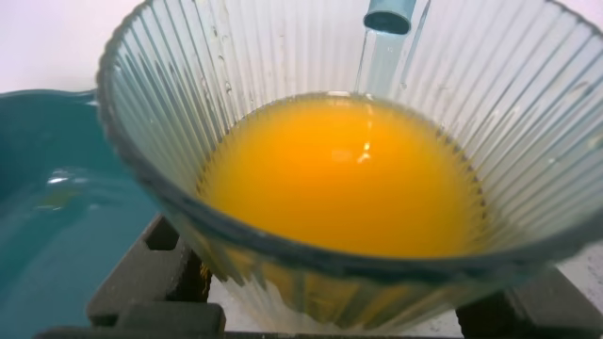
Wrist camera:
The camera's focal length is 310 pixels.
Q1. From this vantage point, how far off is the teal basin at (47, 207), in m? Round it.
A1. 0.27 meters.

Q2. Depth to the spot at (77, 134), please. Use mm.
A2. 264 millimeters.

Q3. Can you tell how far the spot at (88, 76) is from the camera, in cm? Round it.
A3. 29 centimeters.

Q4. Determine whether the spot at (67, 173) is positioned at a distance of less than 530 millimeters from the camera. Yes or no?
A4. Yes.

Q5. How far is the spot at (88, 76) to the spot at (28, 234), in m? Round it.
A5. 0.15 meters.

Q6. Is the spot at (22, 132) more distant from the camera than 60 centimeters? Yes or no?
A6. No.

